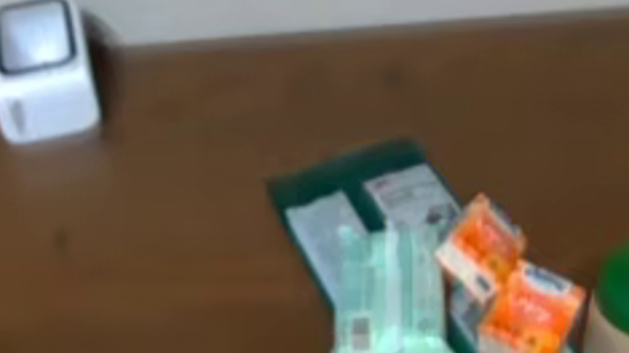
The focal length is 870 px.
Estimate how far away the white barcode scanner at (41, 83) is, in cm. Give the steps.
Actual size ≈ 13.4 cm
Endpoints: (25, 1), (52, 137)
Size in the image = √((52 - 25)² + (137 - 1)²) = 139 px
Distance from the camera = focal length · actual size / size in the image = 870 · 13.4 / 139 = 83.9 cm
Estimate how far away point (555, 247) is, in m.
0.669
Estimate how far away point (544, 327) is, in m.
0.565
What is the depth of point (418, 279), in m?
0.597
